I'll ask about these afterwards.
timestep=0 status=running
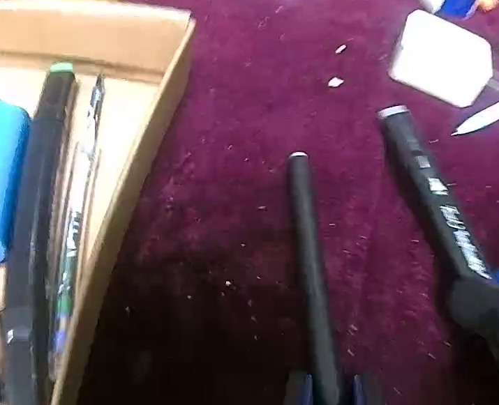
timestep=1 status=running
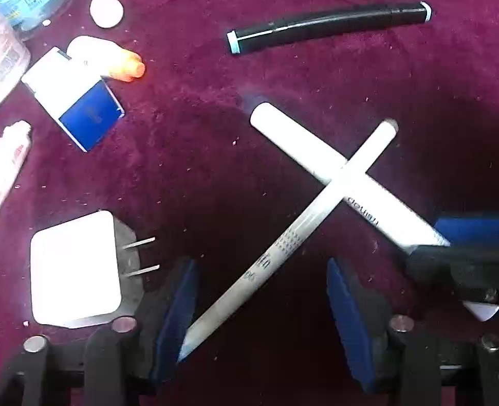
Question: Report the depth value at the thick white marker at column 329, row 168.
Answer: 13.4 centimetres

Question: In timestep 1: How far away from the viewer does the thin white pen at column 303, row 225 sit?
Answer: 12.2 centimetres

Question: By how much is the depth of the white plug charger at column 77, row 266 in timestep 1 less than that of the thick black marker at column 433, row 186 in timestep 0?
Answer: 3.9 centimetres

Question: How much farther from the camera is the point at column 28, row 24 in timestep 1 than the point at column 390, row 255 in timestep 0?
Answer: 8.5 centimetres

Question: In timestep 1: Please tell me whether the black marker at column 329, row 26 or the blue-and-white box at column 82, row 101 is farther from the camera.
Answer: the black marker

